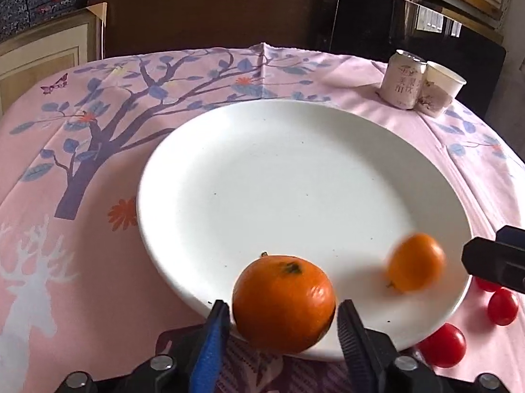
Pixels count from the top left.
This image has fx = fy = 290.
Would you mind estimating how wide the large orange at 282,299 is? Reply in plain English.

Side to side, the width of the large orange at 282,299 is about 3.9 cm.

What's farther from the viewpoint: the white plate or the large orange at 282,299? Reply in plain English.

Between the white plate and the large orange at 282,299, the object deeper in the scene is the white plate.

